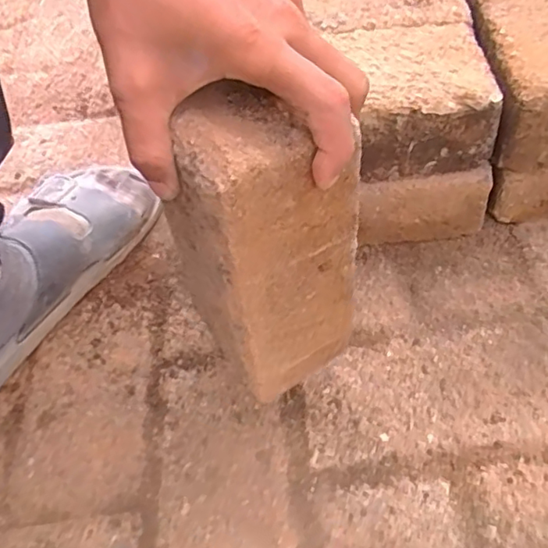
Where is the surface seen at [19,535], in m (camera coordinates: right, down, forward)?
(-0.173, 0.178, 0.430)

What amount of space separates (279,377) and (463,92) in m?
0.237

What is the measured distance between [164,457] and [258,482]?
0.073m

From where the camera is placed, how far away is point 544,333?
459 millimetres

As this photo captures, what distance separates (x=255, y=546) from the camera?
0.404 m

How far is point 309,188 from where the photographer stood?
26.4 cm

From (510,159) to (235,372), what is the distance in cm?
27.7

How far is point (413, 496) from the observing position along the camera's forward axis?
0.408m

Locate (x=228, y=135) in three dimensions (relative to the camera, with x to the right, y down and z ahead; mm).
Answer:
(-20, -60, 249)

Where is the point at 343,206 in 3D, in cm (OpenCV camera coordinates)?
(3.5, -3.4, 28.8)

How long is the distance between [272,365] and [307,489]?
0.112 m

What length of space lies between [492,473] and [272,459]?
15.6cm

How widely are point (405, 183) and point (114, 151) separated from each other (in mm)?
338

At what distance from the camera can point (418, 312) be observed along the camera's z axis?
486 millimetres

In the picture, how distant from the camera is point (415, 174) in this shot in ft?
1.485

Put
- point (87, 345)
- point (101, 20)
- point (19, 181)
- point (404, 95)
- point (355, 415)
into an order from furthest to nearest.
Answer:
point (19, 181), point (87, 345), point (355, 415), point (404, 95), point (101, 20)

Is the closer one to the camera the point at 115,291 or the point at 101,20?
the point at 101,20

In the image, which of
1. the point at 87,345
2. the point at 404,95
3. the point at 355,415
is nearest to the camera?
the point at 404,95

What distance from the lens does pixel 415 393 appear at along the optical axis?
44.7 cm

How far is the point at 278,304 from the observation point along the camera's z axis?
0.319 m

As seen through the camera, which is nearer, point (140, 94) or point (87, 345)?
point (140, 94)

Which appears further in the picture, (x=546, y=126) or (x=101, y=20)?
(x=546, y=126)

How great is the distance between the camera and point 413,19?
460mm
